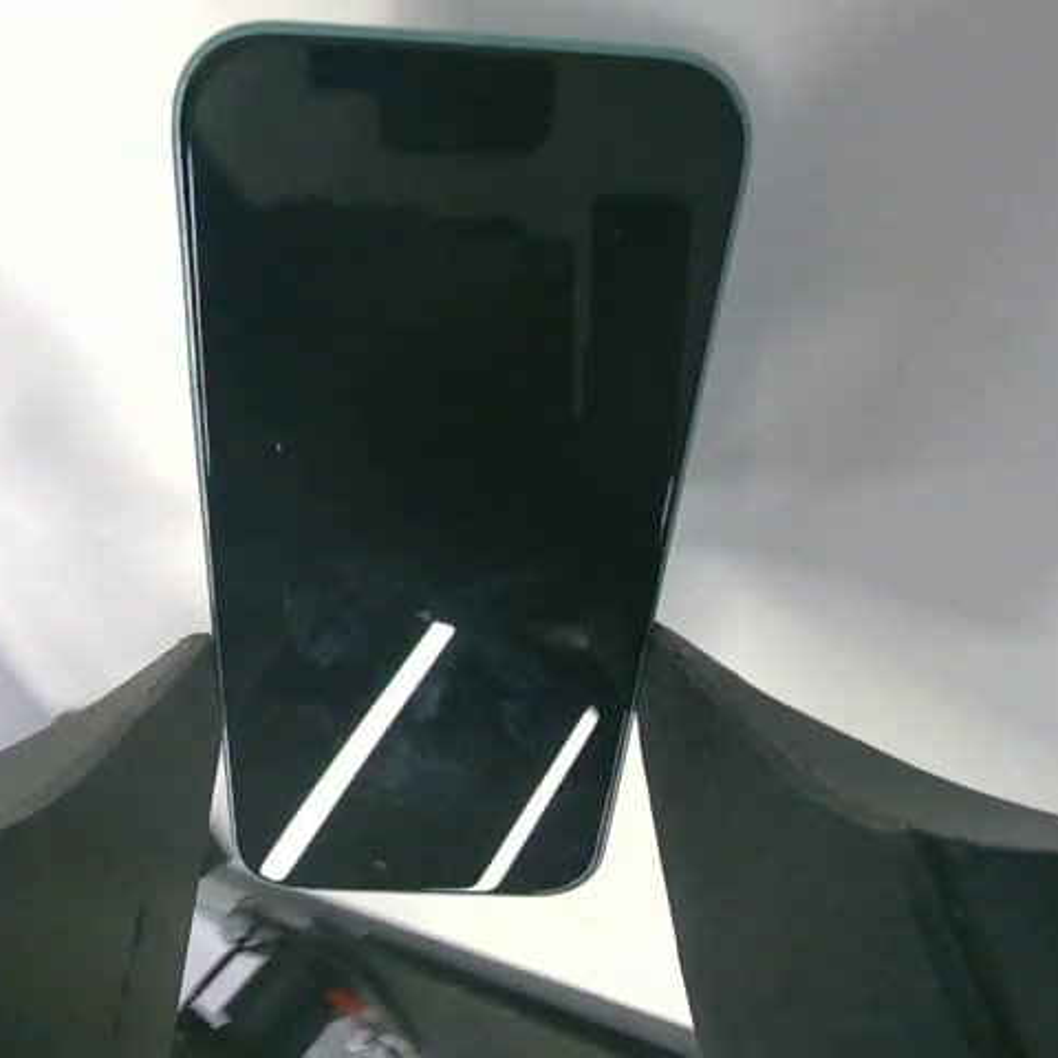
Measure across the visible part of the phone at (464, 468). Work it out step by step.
True size ≈ 6.5 cm
Edges: (200, 449), (677, 485)
Apparent size = sqrt((677 - 200)^2 + (485 - 449)^2) = 478 px
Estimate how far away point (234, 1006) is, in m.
0.552
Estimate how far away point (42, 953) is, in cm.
7.7
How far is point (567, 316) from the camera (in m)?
0.106
